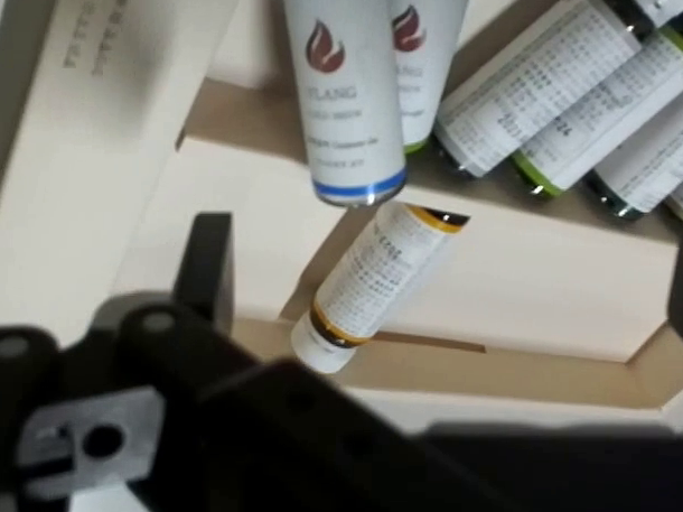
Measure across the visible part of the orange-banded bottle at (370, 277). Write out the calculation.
Actual size ≈ 2.3 cm
Endpoints: (342, 255), (399, 301)
Size in pixels = √((399 - 342)² + (301 - 255)²) = 73 px
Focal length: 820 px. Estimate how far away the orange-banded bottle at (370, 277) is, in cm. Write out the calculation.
Distance = focal length · actual size / size in pixels = 820 · 2.3 / 73 = 25.8 cm
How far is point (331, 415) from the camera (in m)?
0.090
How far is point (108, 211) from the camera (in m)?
0.209
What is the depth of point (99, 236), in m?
0.215
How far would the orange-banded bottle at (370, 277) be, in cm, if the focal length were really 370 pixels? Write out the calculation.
Distance = focal length · actual size / size in pixels = 370 · 2.3 / 73 = 11.7 cm
